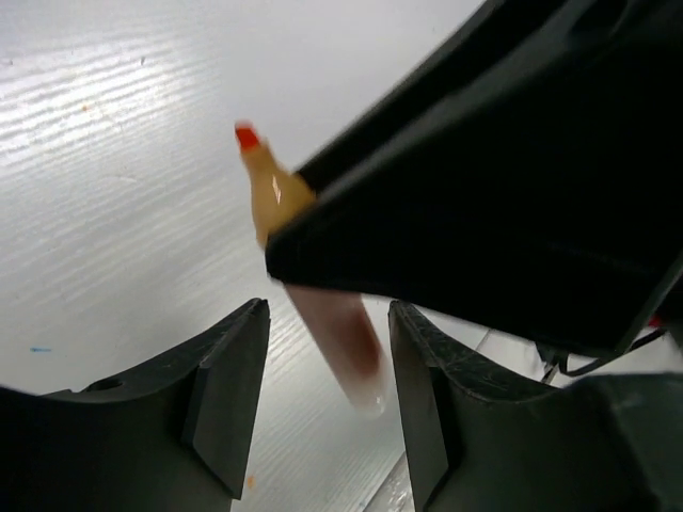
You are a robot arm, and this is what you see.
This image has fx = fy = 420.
Prompt: Is the spot at pixel (148, 205) set back farther from the camera than the spot at pixel (525, 372)?
Response: no

Prompt: Is the spot at pixel (173, 355) set back farther from the camera than the spot at pixel (167, 307)?
Response: no

Prompt: Depth to the spot at pixel (88, 285), please. Give it in centimeters.
Response: 16.8 cm

Prompt: How far does the spot at pixel (84, 141) lie from the point of view of this shot (centimeters)?
Response: 17.2 cm

